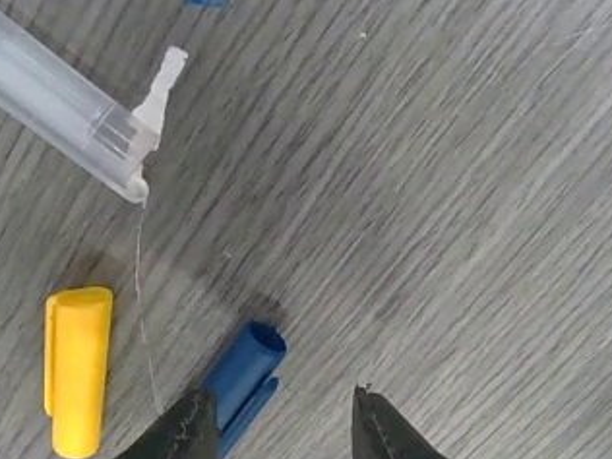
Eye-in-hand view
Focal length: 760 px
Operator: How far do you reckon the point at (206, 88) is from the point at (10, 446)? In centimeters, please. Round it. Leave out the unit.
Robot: 10
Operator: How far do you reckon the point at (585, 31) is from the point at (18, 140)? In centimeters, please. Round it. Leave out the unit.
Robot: 11
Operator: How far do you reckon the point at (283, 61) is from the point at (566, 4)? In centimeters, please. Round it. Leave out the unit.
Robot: 5
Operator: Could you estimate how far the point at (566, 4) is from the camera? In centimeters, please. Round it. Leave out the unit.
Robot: 14
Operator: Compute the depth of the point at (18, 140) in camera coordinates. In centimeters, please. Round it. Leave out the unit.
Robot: 15
